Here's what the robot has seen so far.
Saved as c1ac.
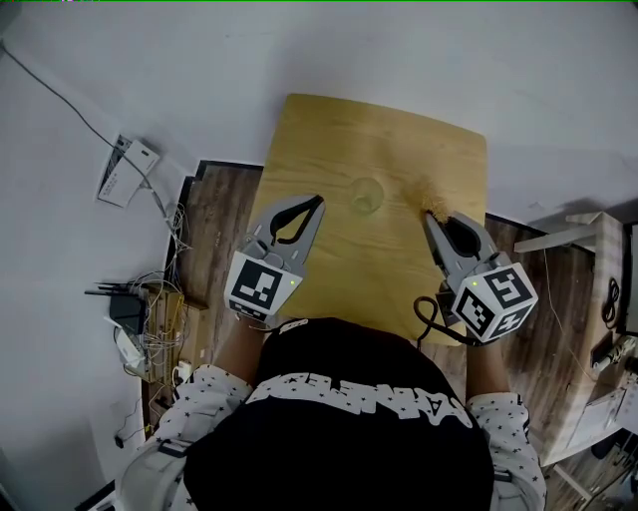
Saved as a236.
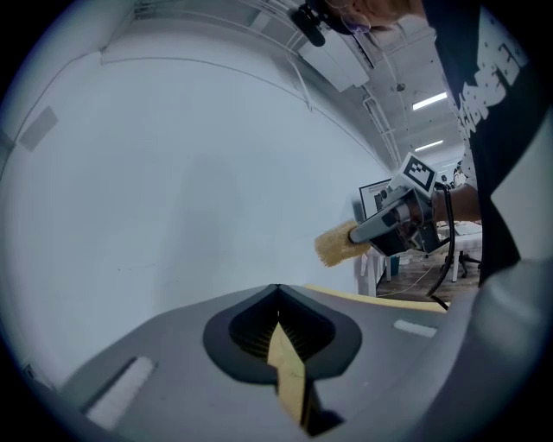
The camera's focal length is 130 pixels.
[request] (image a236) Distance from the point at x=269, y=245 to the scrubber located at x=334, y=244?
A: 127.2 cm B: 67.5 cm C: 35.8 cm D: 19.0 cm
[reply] C: 35.8 cm
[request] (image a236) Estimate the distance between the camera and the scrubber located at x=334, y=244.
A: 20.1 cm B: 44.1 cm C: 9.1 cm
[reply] A: 20.1 cm
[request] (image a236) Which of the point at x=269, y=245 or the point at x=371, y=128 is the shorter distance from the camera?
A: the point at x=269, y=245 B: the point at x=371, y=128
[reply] A: the point at x=269, y=245
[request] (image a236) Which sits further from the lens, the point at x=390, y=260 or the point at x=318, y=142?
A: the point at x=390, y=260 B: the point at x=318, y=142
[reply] A: the point at x=390, y=260
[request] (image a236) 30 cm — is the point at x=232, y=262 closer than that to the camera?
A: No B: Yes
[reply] A: No
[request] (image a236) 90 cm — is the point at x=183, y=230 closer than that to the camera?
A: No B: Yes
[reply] B: Yes
